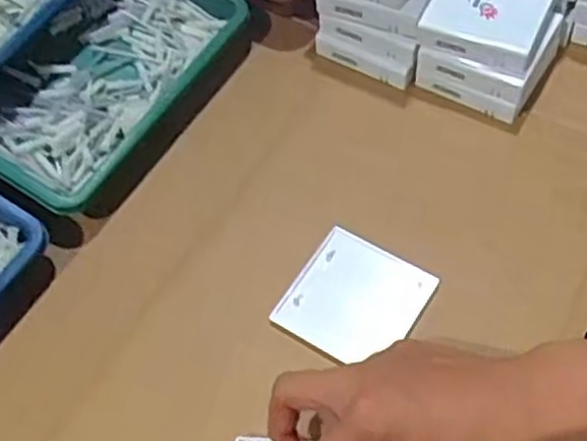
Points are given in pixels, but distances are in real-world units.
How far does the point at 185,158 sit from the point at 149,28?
148mm

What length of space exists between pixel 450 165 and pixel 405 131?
46 mm

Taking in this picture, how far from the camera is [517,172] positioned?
56.9cm

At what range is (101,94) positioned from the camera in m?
0.607

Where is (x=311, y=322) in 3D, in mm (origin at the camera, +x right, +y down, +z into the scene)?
(12, 69, 509)

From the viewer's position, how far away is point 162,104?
60.8 centimetres

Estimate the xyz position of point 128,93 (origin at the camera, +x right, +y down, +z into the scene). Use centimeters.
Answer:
(-13.3, -10.2, 61.2)

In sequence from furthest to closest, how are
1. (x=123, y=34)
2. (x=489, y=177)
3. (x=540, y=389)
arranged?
(x=123, y=34), (x=489, y=177), (x=540, y=389)

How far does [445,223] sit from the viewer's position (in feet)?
1.779

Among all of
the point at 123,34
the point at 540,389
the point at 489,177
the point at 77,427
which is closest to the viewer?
the point at 540,389

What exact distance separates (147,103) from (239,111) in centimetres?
8.6

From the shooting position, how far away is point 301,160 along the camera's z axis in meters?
0.564

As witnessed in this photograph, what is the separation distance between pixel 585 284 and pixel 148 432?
0.314m

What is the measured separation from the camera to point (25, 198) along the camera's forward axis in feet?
1.781

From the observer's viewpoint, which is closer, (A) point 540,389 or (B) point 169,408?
(A) point 540,389

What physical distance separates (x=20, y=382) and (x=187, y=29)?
1.035 ft

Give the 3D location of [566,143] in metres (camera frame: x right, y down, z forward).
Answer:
(0.211, -0.060, 0.574)

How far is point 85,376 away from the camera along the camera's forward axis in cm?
50.7

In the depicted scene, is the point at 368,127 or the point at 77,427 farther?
the point at 368,127

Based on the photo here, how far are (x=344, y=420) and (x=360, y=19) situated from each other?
0.328m

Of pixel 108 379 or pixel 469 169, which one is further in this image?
pixel 469 169

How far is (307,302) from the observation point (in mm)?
516

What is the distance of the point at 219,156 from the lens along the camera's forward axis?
557 mm
